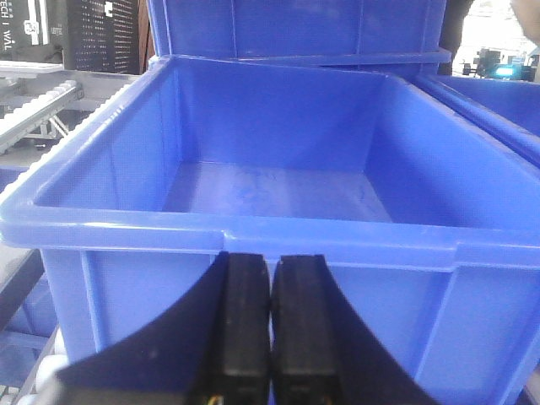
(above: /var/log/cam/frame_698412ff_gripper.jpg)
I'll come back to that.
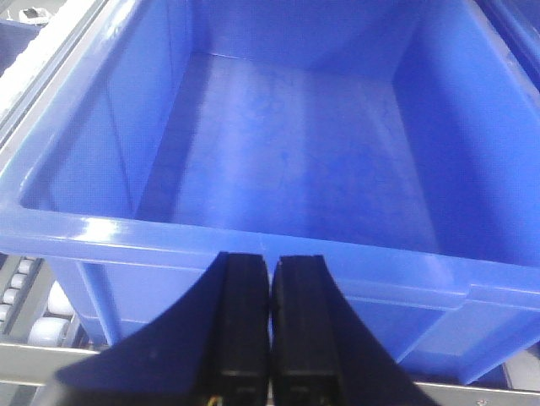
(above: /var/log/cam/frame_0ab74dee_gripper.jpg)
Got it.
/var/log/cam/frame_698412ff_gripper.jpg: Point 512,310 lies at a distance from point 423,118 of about 28.3cm.
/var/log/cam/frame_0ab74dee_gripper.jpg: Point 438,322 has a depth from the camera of 25.0cm.
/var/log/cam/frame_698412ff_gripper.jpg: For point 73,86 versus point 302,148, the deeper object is point 73,86.
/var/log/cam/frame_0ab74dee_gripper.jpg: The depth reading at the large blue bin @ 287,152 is 50.9cm.
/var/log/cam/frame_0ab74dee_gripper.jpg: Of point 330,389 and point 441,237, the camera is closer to point 330,389.
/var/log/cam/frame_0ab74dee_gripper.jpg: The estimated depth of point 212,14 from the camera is 58.3cm.
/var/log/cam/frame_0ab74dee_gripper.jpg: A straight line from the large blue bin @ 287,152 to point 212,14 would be 23.3cm long.
